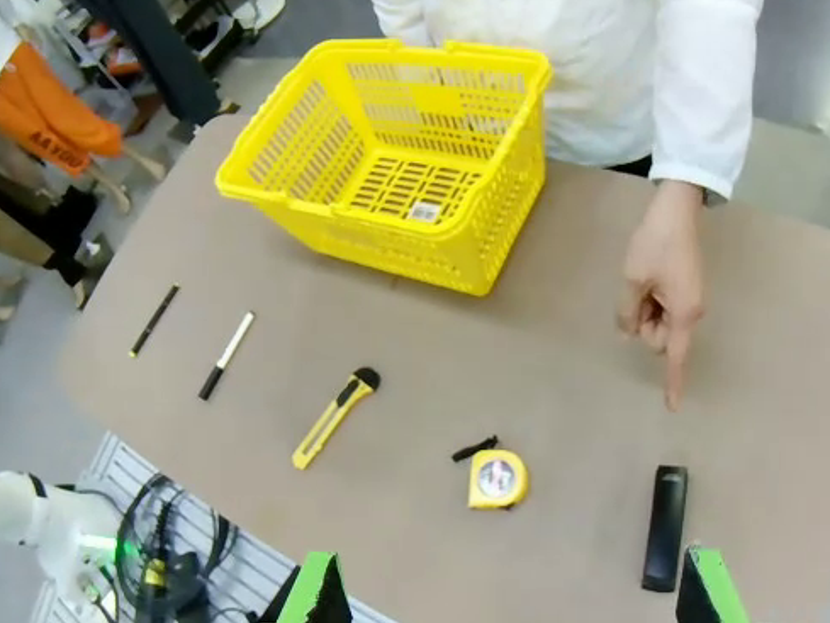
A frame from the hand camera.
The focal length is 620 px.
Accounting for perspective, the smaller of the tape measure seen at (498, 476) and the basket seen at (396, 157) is the tape measure.
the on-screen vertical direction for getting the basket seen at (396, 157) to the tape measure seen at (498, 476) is down
